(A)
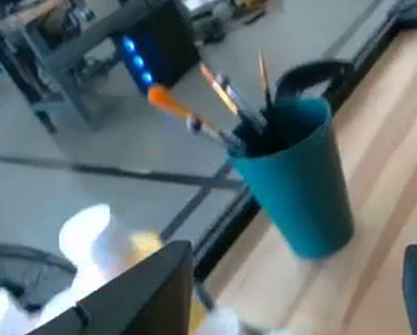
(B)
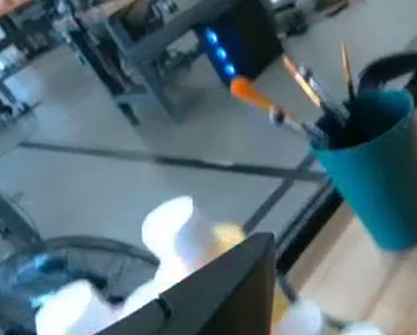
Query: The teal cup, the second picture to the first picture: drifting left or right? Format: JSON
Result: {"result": "left"}
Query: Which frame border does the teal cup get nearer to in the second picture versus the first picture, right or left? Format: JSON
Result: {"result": "right"}
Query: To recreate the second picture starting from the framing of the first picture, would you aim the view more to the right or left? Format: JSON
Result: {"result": "left"}
